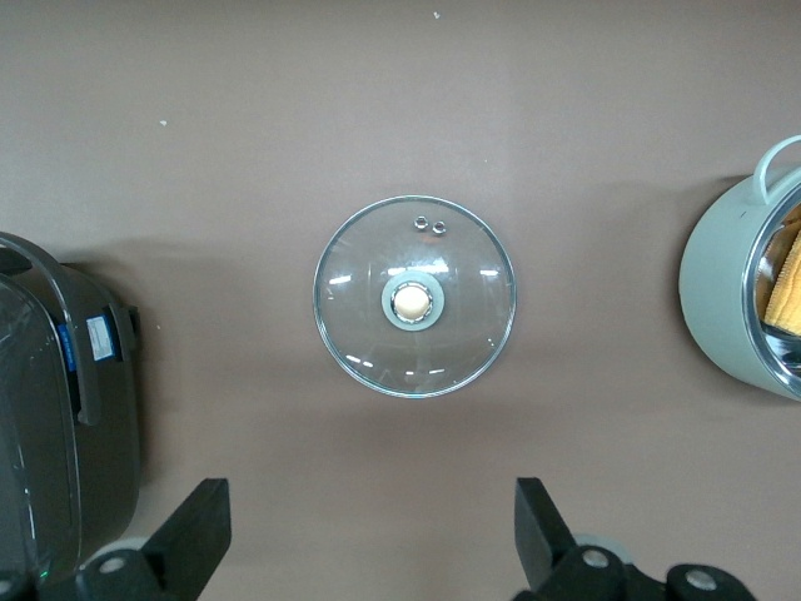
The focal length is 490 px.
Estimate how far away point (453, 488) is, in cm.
59.8
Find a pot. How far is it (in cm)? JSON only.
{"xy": [734, 294], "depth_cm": 44.8}
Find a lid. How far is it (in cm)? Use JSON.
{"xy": [414, 297], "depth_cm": 51.7}
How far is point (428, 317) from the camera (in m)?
0.537
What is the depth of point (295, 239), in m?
0.573
